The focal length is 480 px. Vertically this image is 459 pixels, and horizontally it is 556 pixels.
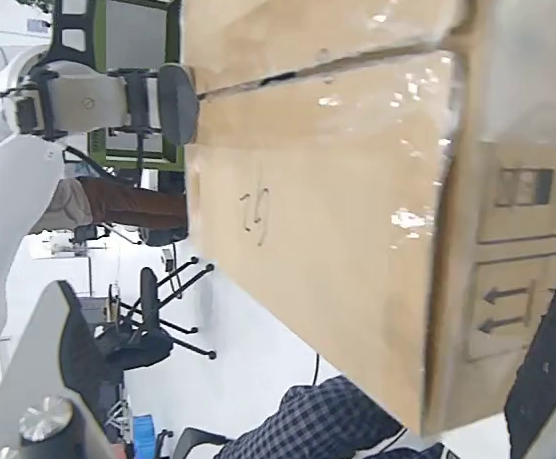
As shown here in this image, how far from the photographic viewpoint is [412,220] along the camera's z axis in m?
0.144

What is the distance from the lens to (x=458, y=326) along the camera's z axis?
138mm

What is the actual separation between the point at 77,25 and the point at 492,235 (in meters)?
0.405

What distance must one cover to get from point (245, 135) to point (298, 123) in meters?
0.072

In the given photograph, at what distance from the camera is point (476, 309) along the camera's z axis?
0.458 feet

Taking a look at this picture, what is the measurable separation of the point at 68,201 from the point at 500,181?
2953 millimetres

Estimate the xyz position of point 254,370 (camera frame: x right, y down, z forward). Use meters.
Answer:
(-0.141, 0.721, 2.422)

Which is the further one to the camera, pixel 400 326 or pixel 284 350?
pixel 284 350

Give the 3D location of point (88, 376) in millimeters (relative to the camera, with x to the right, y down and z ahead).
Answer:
(-38, 29, 97)

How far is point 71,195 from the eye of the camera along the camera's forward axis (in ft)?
9.228

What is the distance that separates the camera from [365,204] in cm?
16.8

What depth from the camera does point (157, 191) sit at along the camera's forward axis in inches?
121.57

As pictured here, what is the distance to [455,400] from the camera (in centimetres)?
14.5

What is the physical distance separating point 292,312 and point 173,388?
4058 mm

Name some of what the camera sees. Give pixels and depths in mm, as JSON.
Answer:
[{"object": "box", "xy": [328, 169], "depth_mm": 191}]

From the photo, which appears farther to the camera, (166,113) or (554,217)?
(166,113)

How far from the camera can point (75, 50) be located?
429mm

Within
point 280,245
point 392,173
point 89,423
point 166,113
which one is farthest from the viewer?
point 166,113
